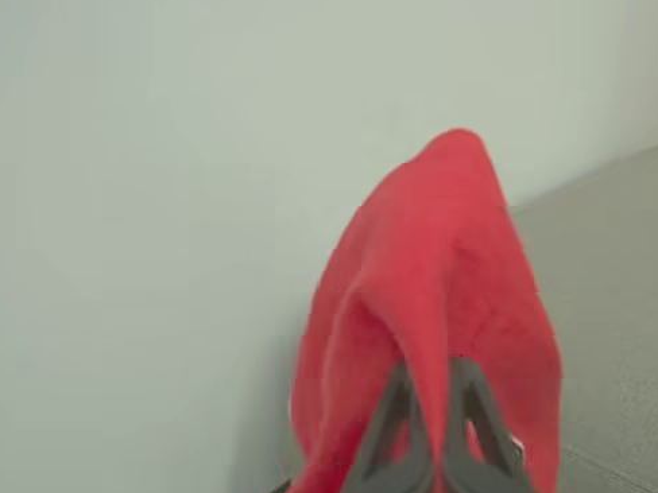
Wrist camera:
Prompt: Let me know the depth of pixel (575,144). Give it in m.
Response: 1.07

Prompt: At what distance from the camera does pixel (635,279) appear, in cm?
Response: 65

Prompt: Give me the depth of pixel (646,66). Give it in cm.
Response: 117

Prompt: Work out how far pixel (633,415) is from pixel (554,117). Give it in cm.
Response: 62

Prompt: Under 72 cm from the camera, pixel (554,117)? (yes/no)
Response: No.

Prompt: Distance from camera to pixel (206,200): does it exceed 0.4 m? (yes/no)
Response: Yes.

